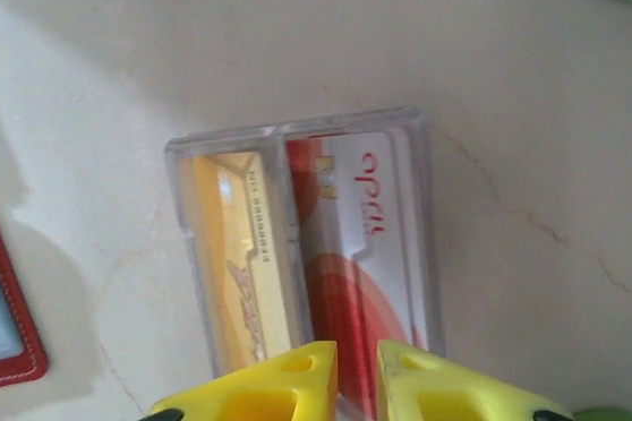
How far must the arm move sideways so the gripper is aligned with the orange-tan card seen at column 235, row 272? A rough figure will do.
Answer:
Left: 4 cm
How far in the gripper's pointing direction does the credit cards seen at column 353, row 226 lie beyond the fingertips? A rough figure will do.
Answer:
About 3 cm
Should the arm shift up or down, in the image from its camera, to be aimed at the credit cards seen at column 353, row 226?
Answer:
Up
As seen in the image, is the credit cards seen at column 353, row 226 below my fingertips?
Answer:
No
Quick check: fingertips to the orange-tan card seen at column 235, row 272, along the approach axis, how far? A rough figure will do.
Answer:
About 4 cm
